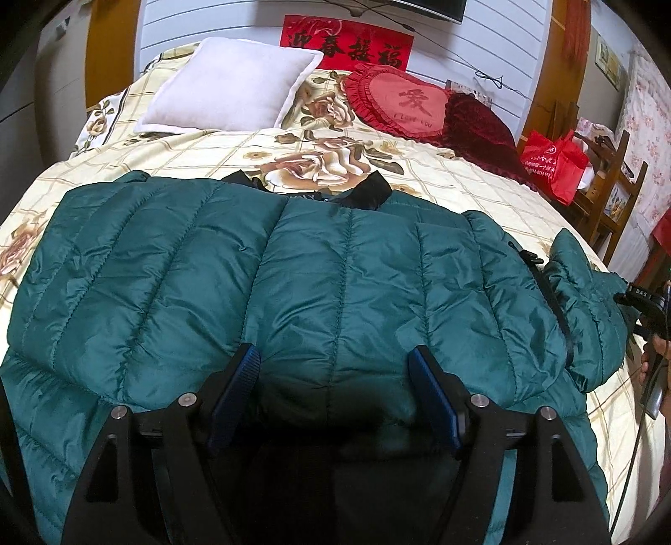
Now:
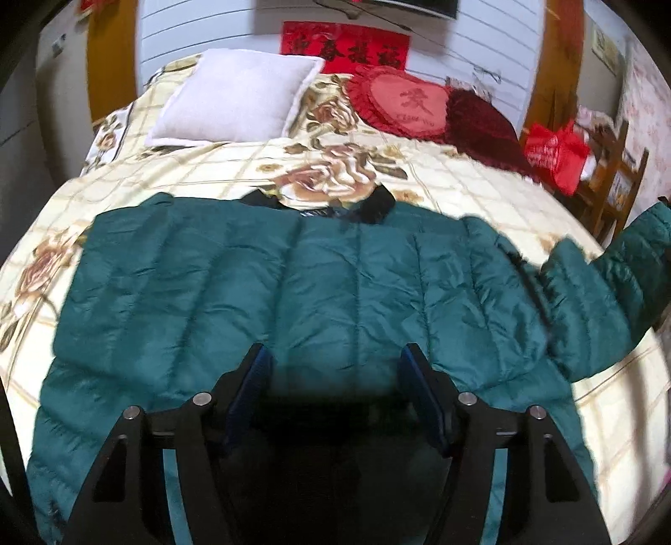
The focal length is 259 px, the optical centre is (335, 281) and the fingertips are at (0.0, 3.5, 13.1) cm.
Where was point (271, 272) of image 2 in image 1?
[242, 265]
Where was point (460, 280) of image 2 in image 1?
[468, 278]
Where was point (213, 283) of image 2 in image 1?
[172, 271]
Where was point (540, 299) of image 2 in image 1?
[558, 303]
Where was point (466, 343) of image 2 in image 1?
[476, 355]
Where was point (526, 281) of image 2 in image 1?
[542, 284]
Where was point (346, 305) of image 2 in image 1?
[328, 312]
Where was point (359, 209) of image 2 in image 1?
[351, 195]
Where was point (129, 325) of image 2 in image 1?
[76, 313]
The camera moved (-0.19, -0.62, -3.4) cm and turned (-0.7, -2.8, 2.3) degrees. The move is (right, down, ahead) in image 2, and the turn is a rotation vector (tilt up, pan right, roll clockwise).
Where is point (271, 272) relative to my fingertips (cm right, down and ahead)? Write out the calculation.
In image 1: (242, 265)
Lens distortion: too large to triangulate
Depth by eye ≈ 15.9 cm
Right of the camera = (x − centre x) × depth ÷ focal length = (271 − 335) × 15.9 ÷ 259 = -3.9 cm
Down from the camera = (y − centre y) × depth ÷ focal length = (272 − 281) × 15.9 ÷ 259 = -0.6 cm
From the fingertips = (right, down, depth) − fingertips = (-3.9, -0.6, 15.9) − (0.0, 3.5, 13.1) = (-3.9, -4.1, 2.8) cm
Would closing now pinch that exact spot? no
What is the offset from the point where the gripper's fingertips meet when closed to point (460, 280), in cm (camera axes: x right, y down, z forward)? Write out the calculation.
In image 1: (468, 278)
Lens distortion: small
Corrected for the turn = (468, 278) rotated by (0.7, 2.8, -2.3) degrees = (484, 269)
Parallax in x = 484 − 460 = 24 px
Pixels from centre = 484 − 335 = 149 px
Depth = (focal length × move right − pixels from centre × move ahead) ÷ parallax = (259 × (-0.19) − 149 × (-3.4)) ÷ 24 = (-49.21 − (-506.6)) ÷ 24 = 457.39 ÷ 24 = 19.1 cm
Right of the camera ≈ 10.0 cm
Down from the camera ≈ -0.1 cm
From the fingertips = (right, down, depth) − fingertips = (10.0, -0.1, 19.1) − (0.0, 3.5, 13.1) = (10.0, -3.6, 6.0) cm
Would closing now pinch that exact spot? no
